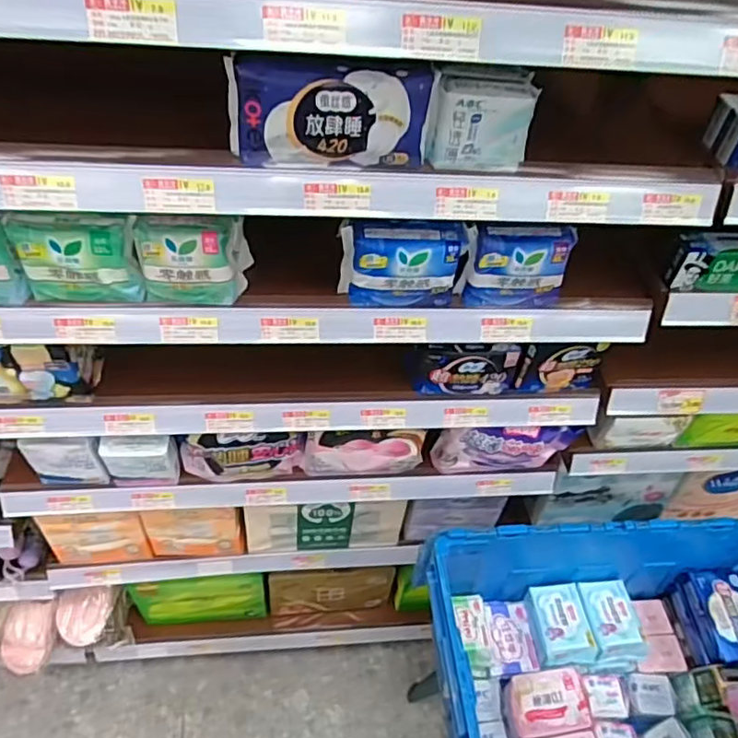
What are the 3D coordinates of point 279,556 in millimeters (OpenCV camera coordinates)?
(-168, 351, 1136)

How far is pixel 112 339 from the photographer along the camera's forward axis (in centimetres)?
68.3

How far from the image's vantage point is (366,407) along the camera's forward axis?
835 millimetres

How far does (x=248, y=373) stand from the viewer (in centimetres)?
88.1

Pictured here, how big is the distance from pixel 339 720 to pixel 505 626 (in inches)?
23.87

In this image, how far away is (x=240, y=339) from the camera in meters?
0.70

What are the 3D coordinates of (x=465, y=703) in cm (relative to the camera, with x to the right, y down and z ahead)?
(12.3, 42.5, 76.7)

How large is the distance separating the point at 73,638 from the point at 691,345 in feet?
4.21

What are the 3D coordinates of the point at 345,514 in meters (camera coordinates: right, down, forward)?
(-0.041, 0.257, 1.068)

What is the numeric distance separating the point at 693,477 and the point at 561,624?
15.66 inches

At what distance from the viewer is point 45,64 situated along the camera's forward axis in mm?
732

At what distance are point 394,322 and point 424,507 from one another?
1.651ft

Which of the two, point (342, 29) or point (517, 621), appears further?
point (517, 621)

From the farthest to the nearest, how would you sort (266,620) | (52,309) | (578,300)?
(266,620)
(578,300)
(52,309)

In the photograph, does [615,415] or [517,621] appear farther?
[517,621]

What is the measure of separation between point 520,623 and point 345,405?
518 mm

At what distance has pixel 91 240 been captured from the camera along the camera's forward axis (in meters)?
0.61

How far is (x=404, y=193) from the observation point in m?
0.59

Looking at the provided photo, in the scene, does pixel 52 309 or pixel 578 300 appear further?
pixel 578 300

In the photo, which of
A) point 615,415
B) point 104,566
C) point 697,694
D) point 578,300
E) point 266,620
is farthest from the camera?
point 266,620

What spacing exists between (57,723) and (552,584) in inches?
45.39

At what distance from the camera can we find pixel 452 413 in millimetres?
859

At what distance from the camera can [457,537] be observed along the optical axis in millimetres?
913
